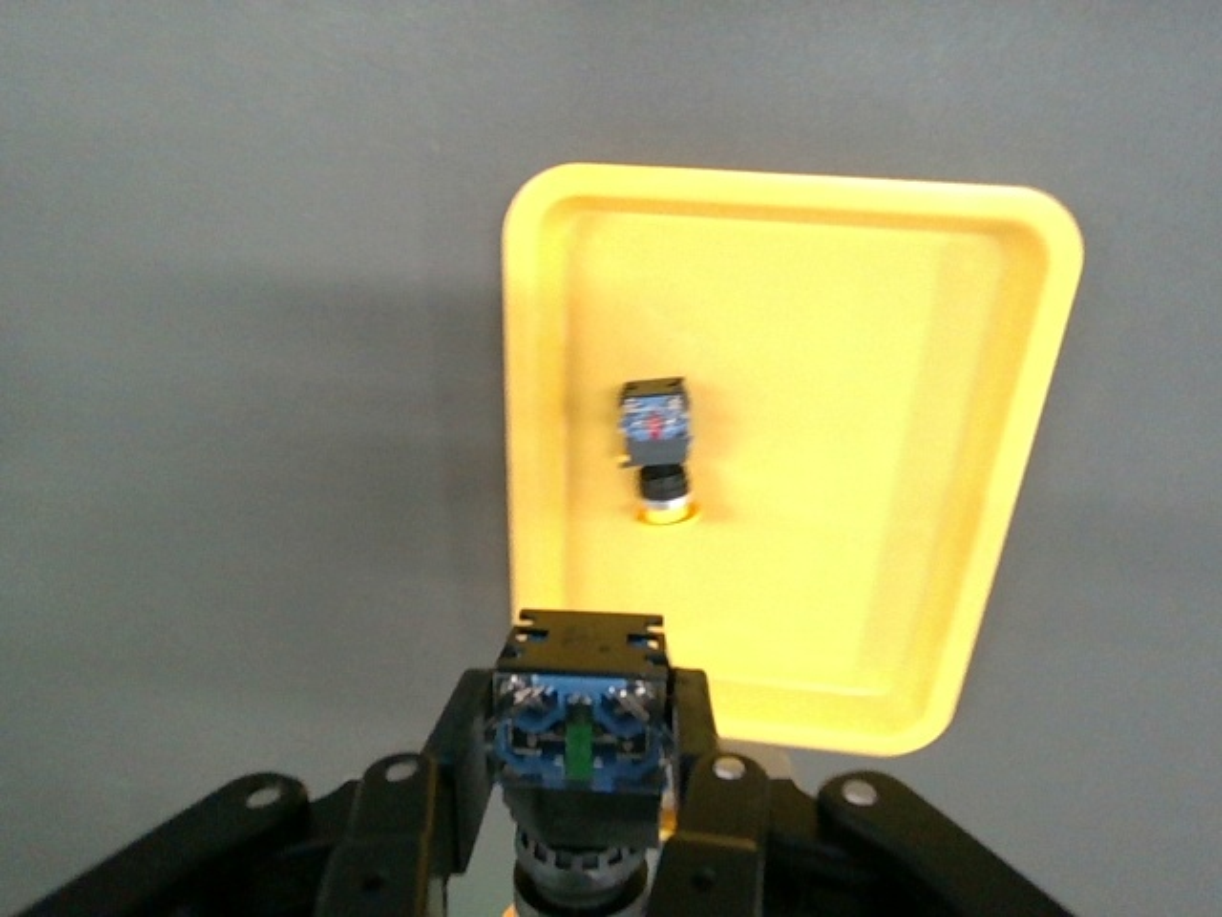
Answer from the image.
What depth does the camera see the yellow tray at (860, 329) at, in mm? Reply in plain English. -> The estimated depth of the yellow tray at (860, 329) from the camera is 380mm.
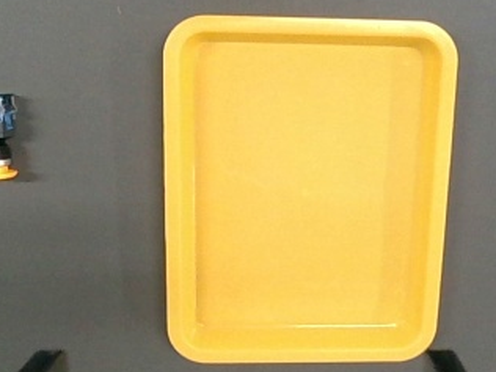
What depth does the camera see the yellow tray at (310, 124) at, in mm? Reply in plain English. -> The estimated depth of the yellow tray at (310, 124) from the camera is 582mm.
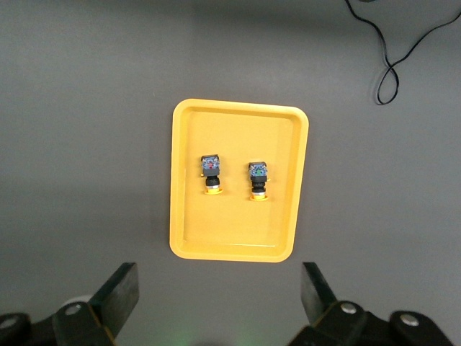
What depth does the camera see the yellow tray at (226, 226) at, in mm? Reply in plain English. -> The estimated depth of the yellow tray at (226, 226) from the camera is 618mm.
